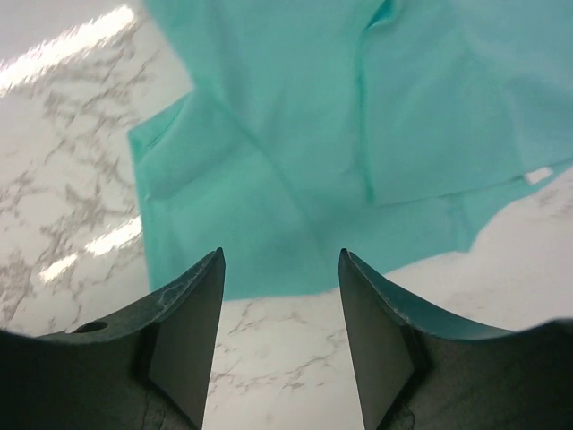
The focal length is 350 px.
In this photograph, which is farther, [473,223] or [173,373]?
[473,223]

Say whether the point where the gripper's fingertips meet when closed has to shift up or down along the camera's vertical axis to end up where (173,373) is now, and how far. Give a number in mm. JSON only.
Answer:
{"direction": "down", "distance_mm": 18}

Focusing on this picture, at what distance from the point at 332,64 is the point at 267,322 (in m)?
0.21

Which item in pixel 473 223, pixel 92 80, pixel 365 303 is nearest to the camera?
pixel 365 303

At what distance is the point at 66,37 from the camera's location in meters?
0.22

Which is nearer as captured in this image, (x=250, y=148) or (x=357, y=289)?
(x=357, y=289)

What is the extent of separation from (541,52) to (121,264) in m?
0.38

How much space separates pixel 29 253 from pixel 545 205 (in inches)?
17.05

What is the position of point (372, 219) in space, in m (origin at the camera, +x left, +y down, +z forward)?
(-0.072, 0.003, 0.290)

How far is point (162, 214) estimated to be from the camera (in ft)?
0.83

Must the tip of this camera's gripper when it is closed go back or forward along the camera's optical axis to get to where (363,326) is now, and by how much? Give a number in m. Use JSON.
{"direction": "back", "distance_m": 0.038}

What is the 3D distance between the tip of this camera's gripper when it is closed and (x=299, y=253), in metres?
0.14

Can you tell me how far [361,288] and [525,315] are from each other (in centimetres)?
33.2

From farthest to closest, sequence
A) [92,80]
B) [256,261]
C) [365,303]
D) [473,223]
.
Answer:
[473,223]
[256,261]
[92,80]
[365,303]

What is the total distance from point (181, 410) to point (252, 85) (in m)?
0.21

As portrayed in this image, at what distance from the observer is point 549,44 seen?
0.29 meters

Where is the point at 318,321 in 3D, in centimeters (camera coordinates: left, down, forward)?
(-2.9, 9.0, 30.0)

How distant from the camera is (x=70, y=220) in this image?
0.24 meters

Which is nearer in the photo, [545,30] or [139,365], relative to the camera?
[139,365]

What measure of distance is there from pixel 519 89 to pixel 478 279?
171 millimetres

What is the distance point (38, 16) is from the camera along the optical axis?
21.4cm

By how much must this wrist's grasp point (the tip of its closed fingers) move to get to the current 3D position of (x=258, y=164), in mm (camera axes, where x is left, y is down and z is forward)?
(18, -59, 112)

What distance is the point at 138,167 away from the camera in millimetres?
244

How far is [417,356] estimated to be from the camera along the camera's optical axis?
65 mm

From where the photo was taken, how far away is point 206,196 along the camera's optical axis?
10.16 inches

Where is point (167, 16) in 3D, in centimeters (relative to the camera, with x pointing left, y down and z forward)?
(7.7, -13.1, 22.8)

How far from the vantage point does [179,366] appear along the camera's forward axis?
0.09 meters
